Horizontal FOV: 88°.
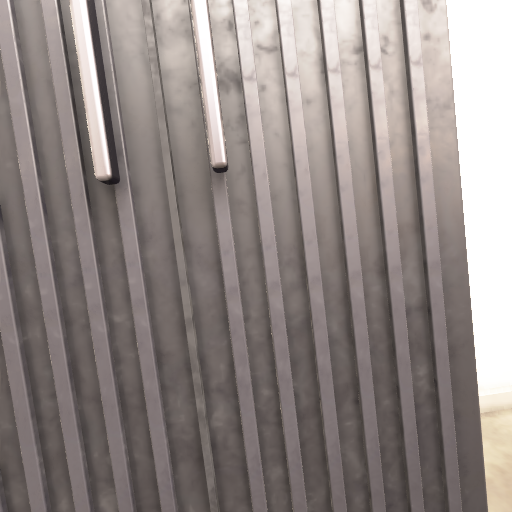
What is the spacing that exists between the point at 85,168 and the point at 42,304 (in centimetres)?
21.9

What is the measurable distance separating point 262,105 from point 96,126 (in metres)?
0.243

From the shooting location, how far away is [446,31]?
1.418 feet

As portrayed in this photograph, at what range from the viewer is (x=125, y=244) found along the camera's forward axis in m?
0.409

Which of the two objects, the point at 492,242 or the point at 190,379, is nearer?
the point at 190,379

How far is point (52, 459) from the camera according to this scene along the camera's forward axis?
0.429 metres

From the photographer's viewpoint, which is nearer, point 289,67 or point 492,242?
point 289,67

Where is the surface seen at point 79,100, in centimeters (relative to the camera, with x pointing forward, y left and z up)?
(40.8, 27.1, 23.9)

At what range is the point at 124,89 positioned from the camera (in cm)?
41.0

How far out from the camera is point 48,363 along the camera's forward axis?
42.2 centimetres

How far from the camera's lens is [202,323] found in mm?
432

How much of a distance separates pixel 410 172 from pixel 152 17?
468 millimetres

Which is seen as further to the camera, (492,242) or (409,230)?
(492,242)

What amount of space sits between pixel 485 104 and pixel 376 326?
4.474 ft

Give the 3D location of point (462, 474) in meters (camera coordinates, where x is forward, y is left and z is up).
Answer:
(0.467, -0.363, -0.384)

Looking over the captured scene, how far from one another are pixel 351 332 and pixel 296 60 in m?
0.443

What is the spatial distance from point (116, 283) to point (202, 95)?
0.310 metres

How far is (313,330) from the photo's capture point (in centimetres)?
43.1

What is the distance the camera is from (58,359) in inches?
16.18

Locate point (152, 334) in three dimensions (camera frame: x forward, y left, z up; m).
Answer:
(0.423, 0.165, -0.125)

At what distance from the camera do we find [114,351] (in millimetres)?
427
